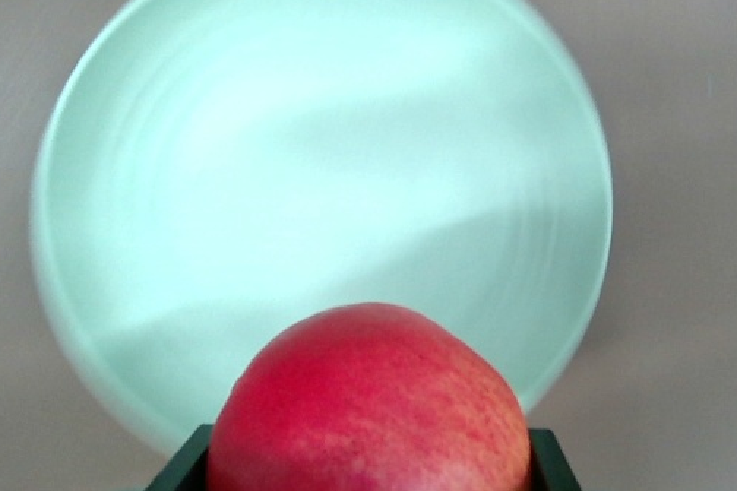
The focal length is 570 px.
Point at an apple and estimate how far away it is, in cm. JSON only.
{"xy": [370, 450], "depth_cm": 11.4}
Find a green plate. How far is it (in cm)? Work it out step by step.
Pixel: (319, 149)
Edge pixels: (29, 215), (606, 145)
Size in pixels = sqrt((606 - 29)^2 + (215 - 145)^2) = 581 px
Actual size: about 24.5 cm
Depth = focal length * actual size / size in pixels = 570 * 24.5 / 581 = 24.0 cm
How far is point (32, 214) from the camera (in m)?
0.232
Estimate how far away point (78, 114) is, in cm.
20.7
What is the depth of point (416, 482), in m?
0.113
